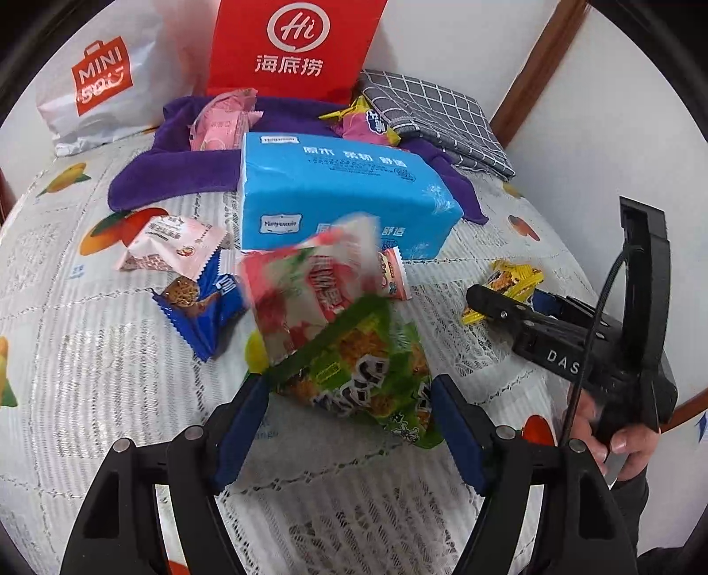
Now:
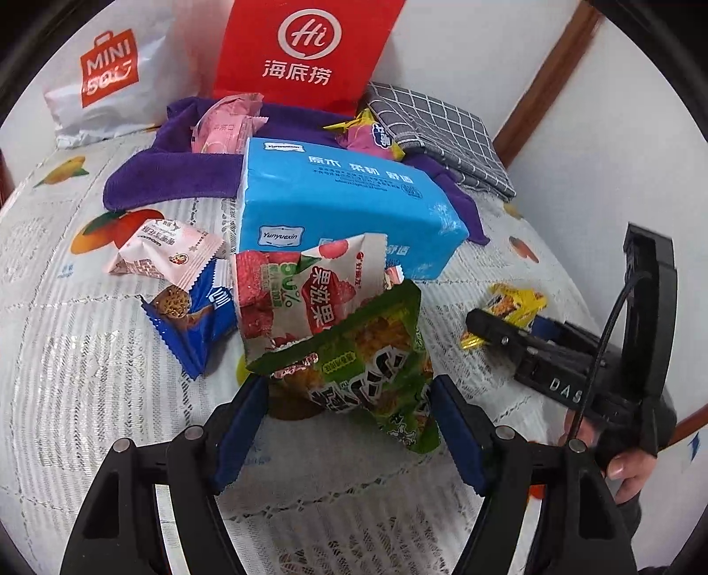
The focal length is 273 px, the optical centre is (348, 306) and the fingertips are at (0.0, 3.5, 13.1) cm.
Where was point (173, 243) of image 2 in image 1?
[179, 237]
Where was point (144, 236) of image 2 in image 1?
[151, 232]
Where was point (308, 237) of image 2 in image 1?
[306, 223]
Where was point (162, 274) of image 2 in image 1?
[170, 267]
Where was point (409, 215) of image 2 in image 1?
[404, 198]
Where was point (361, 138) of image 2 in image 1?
[356, 126]
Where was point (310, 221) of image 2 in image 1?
[308, 208]
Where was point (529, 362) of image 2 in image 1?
[526, 334]
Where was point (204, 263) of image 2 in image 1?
[209, 254]
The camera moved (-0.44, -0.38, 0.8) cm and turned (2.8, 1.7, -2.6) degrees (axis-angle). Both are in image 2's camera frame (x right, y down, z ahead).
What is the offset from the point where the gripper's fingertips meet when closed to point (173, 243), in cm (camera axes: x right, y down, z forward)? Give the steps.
In image 1: (179, 237)
Lens distortion: too large to triangulate
Depth by eye ≈ 12.7 cm
Right of the camera ≈ -9.8 cm
Down from the camera ≈ -3.6 cm
Offset = (right, down, depth) - fingertips = (-9.8, -3.6, 12.7) - (0.0, 3.5, 13.1) = (-9.8, -7.1, -0.4) cm
Between the fingers? no
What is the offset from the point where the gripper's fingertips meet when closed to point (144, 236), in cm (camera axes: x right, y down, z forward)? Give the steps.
In image 1: (151, 232)
Lens distortion: too large to triangulate
Depth by eye ≈ 11.8 cm
Right of the camera ≈ -11.5 cm
Down from the camera ≈ -4.0 cm
Offset = (right, down, depth) - fingertips = (-11.5, -4.0, 11.8) - (0.0, 3.5, 13.1) = (-11.5, -7.5, -1.3) cm
Between the fingers? no
